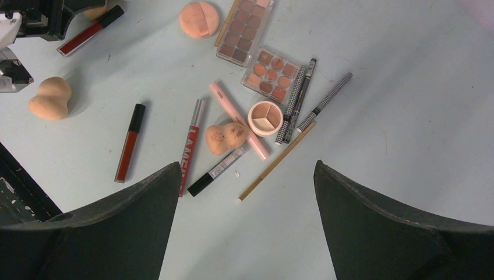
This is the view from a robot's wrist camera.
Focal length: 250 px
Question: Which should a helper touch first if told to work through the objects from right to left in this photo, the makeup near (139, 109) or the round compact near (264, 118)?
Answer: the round compact

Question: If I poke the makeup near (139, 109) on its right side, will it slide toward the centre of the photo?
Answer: no

